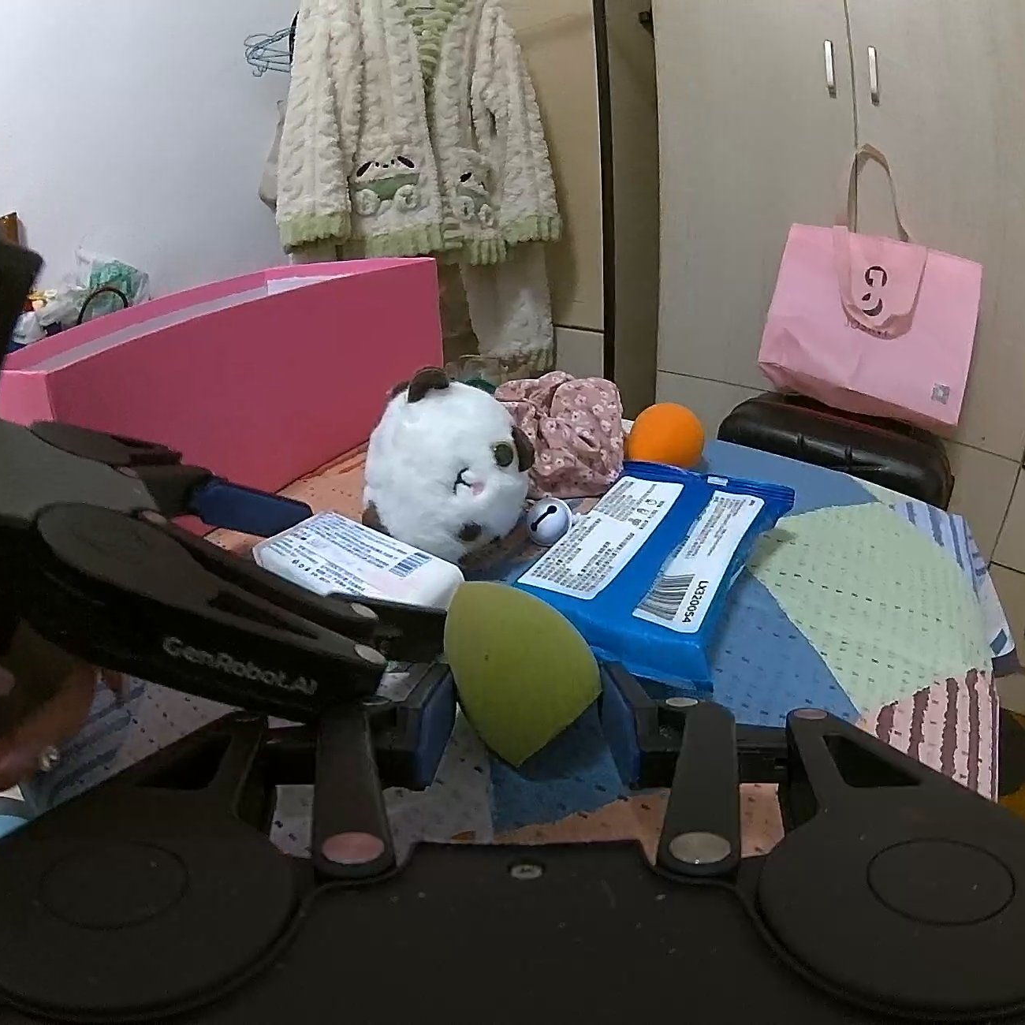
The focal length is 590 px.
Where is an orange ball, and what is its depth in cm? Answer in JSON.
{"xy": [667, 432], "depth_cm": 29.3}
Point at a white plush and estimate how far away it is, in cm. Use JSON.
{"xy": [435, 486], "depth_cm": 21.4}
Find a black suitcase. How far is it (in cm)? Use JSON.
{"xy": [890, 453], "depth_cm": 67.8}
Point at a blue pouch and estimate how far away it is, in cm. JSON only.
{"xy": [645, 571], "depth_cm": 20.0}
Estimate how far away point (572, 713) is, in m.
0.133
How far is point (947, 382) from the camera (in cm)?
61.9
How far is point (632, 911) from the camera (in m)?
0.049
